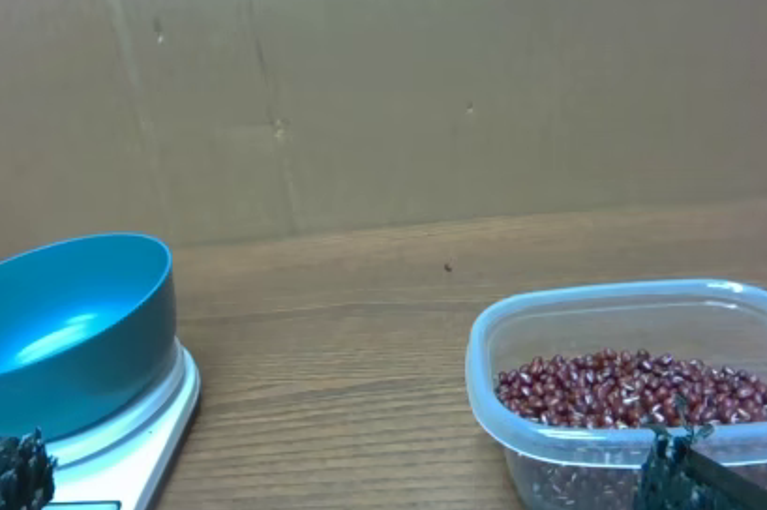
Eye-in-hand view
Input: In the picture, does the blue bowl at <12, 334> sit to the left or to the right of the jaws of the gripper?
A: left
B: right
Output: A
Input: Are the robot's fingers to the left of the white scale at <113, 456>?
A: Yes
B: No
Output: B
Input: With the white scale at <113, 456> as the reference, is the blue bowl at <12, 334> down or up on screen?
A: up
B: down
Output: A
